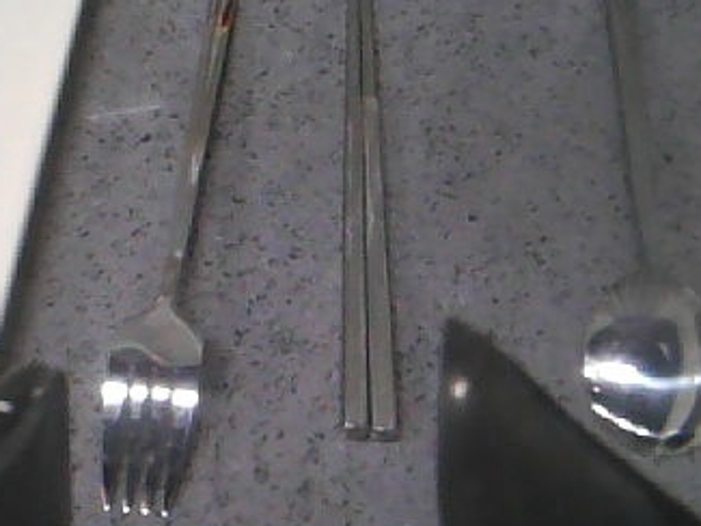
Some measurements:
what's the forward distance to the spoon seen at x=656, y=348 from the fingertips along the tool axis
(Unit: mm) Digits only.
152
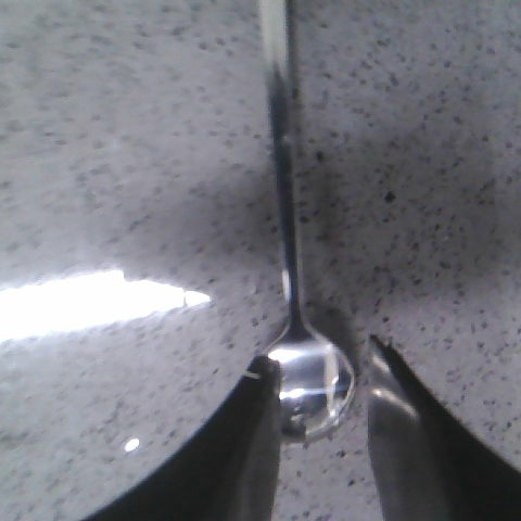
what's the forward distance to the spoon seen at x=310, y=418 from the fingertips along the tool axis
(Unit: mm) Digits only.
56
